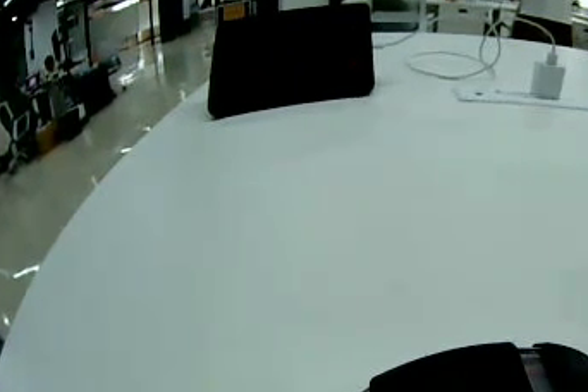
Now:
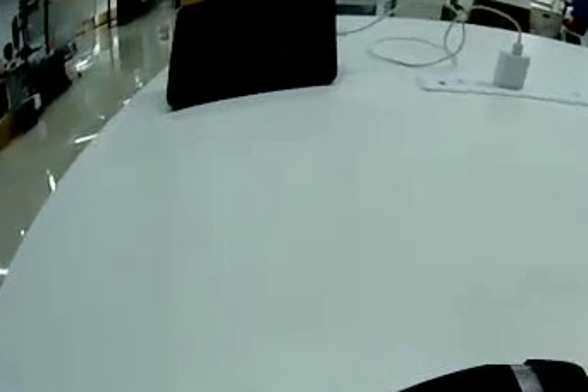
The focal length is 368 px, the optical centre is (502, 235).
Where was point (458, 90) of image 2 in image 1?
[495, 100]
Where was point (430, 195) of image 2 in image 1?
[463, 199]
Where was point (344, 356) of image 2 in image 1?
[364, 353]
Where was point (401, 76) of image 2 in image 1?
[439, 88]
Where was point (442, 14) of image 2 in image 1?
[484, 30]
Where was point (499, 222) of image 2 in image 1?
[532, 226]
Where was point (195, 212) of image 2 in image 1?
[228, 213]
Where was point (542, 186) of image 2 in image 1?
[578, 192]
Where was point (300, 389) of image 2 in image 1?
[316, 383]
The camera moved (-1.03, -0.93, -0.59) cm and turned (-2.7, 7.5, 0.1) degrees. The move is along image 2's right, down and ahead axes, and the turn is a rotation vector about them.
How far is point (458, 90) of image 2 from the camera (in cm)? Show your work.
Match in image 1: (495, 100)
Lens distortion: too large to triangulate
Estimated depth ≈ 45.3 cm
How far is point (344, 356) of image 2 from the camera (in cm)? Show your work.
Match in image 1: (364, 353)
Lens distortion: too large to triangulate
Estimated depth ≈ 15.9 cm
